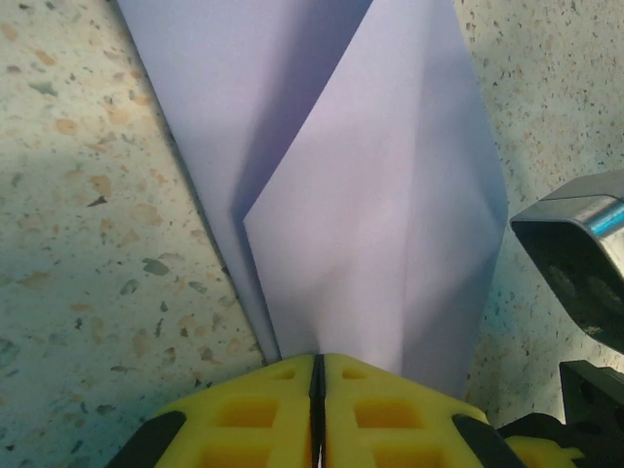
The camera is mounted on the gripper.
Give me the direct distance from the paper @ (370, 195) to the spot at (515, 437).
3.2 inches
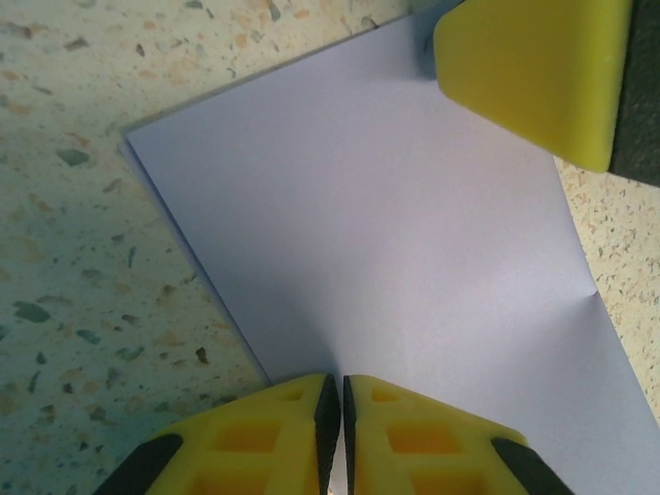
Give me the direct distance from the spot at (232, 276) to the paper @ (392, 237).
1.5 inches
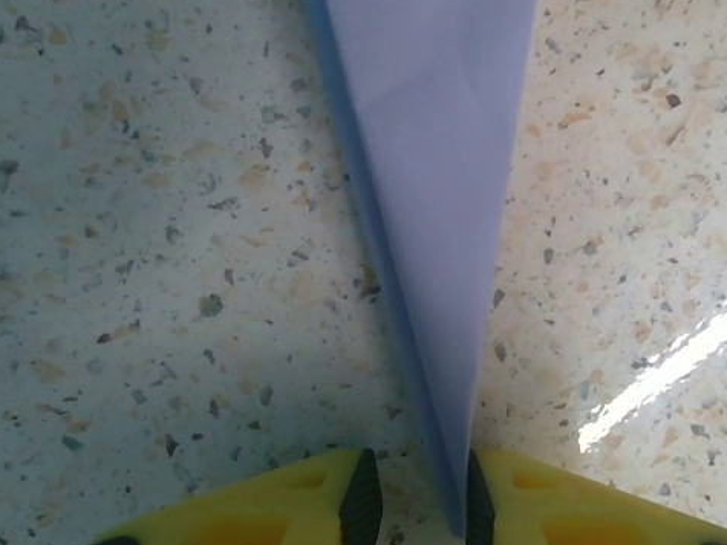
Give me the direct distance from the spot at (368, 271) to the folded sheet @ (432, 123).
1.0 inches
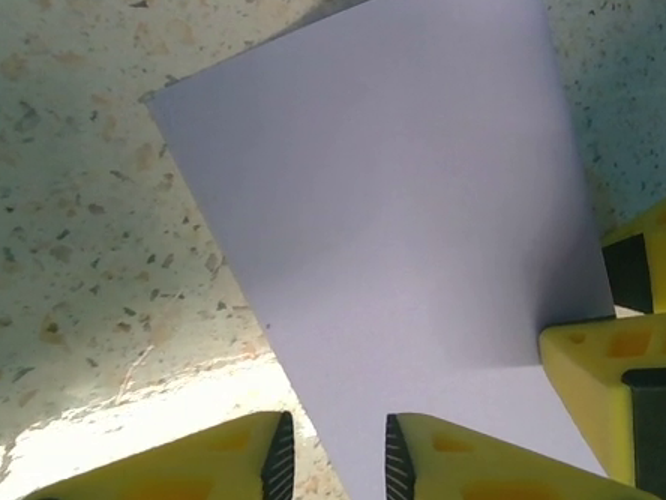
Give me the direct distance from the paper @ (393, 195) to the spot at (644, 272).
3.5 inches
